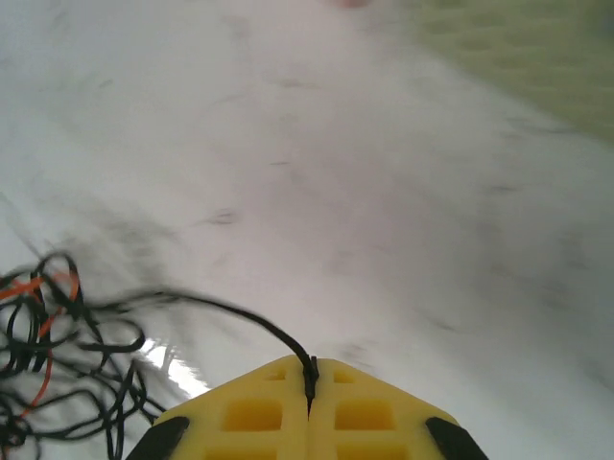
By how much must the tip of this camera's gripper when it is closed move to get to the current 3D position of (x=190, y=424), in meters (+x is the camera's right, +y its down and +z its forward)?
(-0.020, -0.004, -0.031)

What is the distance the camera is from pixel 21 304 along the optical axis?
0.621 ft

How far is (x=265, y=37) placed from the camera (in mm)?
184

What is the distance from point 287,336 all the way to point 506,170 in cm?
12.0

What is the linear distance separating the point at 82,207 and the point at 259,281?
0.10 m

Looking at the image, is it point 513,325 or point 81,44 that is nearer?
point 513,325

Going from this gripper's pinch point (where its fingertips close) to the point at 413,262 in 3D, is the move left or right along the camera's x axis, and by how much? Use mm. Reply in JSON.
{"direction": "right", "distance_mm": 45}

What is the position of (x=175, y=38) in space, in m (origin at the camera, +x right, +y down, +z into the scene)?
(-0.067, -0.099, 0.192)

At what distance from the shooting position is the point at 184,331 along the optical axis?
17.6 cm

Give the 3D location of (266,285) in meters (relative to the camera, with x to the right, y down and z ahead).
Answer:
(-0.019, 0.024, 0.172)

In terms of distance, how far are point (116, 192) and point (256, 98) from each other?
84 millimetres

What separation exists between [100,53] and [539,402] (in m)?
0.26

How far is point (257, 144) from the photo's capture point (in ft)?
0.59

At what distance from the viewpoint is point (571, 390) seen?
0.492ft

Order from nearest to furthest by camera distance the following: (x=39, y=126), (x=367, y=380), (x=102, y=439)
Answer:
(x=367, y=380)
(x=102, y=439)
(x=39, y=126)

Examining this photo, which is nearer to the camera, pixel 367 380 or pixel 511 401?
pixel 367 380

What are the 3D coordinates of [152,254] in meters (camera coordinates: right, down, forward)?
(-0.075, 0.010, 0.182)

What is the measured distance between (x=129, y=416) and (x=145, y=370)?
0.02 meters

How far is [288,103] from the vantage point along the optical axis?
0.18 metres

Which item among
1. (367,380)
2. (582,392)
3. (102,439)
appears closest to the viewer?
(367,380)

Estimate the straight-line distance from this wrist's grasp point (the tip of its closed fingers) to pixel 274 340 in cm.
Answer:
7.9

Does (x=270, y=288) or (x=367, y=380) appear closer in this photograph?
(x=367, y=380)

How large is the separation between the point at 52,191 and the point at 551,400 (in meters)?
0.25

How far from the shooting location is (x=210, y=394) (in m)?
0.07

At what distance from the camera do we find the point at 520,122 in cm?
16.3

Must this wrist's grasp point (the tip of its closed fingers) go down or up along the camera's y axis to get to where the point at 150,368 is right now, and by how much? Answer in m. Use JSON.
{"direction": "down", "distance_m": 0.028}

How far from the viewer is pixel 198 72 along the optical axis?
0.617 ft
